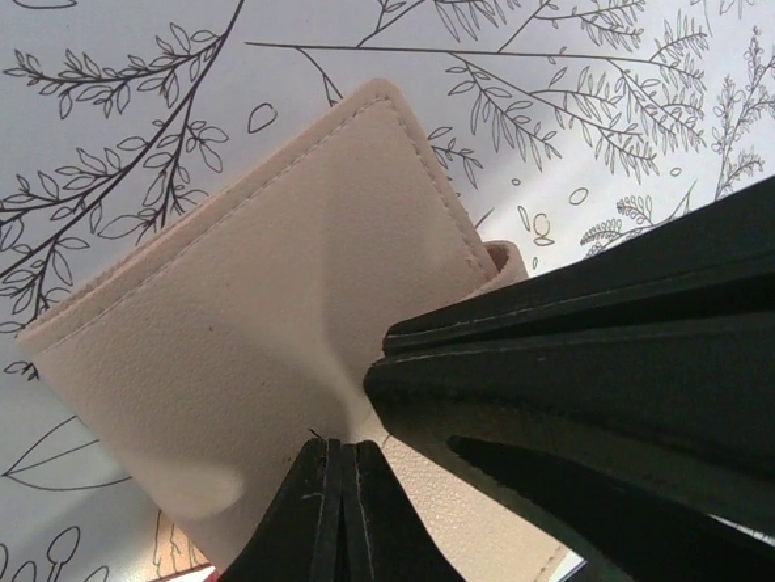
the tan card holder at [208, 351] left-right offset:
2.0 centimetres left
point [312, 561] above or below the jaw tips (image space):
below
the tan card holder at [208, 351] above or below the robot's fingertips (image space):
above
